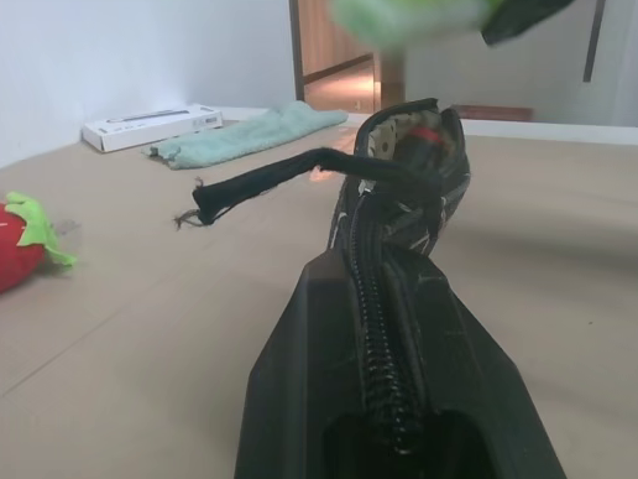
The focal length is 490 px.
Which of these is closer to the viewer: the surface at (582, 463) or the surface at (94, 328)?
The closer one is the surface at (582, 463).

How long would a straight line from the surface at (543, 235) to the surface at (66, 379) be, in cm?
Roughly 32.3 cm.

Report the depth value at the surface at (543, 235). Give it in cm.
35.8 cm from the camera.

Let me know the depth of the surface at (481, 345). Give it in cm.
6.6 cm, roughly.

Please verify whether the lens is less than 13 cm from the surface at (66, 379). Return a boolean.
false

How far away does the surface at (193, 266) sit from the point where this was shot, in cm?
The surface at (193, 266) sits about 35.0 cm away.

